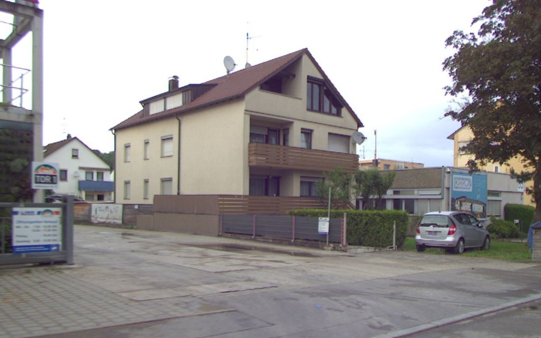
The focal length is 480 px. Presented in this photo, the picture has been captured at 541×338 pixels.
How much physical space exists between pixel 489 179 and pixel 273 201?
18576 millimetres

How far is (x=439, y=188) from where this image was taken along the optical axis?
32.3 meters

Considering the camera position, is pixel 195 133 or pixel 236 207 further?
pixel 195 133

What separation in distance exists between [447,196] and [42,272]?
2812 cm

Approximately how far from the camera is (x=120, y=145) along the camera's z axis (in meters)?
36.5

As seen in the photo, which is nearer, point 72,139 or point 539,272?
point 539,272

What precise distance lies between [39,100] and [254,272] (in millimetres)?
7289

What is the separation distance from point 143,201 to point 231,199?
11991 mm

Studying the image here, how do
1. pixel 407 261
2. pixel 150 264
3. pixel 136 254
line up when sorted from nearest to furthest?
pixel 150 264 < pixel 407 261 < pixel 136 254

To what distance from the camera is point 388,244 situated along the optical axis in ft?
64.6

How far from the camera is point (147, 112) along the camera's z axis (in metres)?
34.4

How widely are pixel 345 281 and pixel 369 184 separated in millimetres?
16688

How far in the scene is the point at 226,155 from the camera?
26098 mm

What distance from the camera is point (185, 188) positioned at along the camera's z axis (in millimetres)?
29181

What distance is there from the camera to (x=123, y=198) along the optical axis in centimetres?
3582

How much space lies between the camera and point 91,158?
57.4 m

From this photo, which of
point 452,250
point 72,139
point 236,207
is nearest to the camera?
point 452,250

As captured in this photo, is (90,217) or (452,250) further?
(90,217)

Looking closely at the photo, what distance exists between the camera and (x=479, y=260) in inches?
592

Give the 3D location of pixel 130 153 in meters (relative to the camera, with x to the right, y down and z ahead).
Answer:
(-10.12, -1.03, 35.10)

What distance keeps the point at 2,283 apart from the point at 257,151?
55.6ft

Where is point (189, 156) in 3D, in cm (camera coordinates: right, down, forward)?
(-484, -68, 2903)

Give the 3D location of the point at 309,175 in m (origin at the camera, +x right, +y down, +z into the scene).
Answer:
(2.28, 0.39, 28.33)
